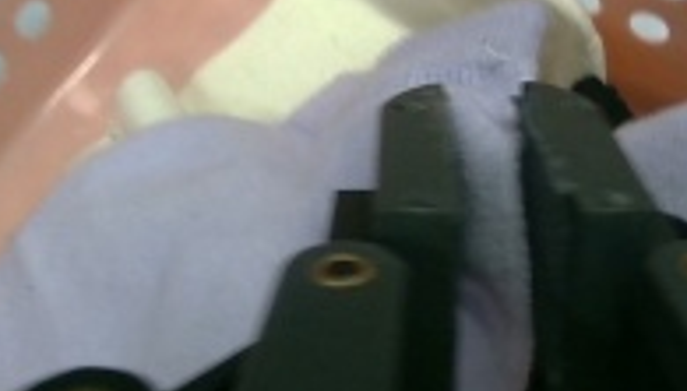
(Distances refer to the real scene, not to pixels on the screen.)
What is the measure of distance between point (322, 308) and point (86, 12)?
0.137m

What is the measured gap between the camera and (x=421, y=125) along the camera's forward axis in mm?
97

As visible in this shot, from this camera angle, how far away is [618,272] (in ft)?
0.252

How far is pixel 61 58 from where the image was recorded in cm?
18.1

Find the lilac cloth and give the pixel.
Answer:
(206, 272)

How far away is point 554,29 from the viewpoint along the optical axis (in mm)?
143

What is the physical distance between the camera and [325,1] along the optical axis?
17.2 cm

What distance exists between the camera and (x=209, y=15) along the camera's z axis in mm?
190

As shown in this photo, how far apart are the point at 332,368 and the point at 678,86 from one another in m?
0.127

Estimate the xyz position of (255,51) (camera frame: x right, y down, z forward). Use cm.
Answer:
(-1.9, -3.3, 17.3)

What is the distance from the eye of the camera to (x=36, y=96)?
0.181 m

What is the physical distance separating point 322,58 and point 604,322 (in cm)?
10.5

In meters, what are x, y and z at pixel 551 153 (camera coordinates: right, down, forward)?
(0.024, -0.005, 0.086)

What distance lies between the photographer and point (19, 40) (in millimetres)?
168

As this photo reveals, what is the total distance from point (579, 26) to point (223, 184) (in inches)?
2.97
